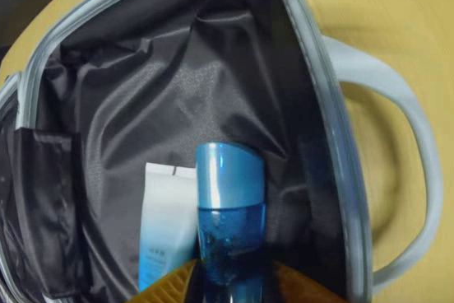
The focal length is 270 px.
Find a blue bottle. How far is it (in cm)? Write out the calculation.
Pixel: (230, 232)
Opposite edges: (198, 246), (265, 244)
Apparent span = sqrt((265 - 198)^2 + (246 - 244)^2) = 67 px
Real span: about 3.5 cm
Depth = focal length * real span / apparent span = 270 * 3.5 / 67 = 14.1 cm
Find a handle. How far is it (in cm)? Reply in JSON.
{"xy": [406, 174], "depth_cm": 20.9}
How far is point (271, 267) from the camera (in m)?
0.128
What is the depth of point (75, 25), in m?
0.183
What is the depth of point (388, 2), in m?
0.215
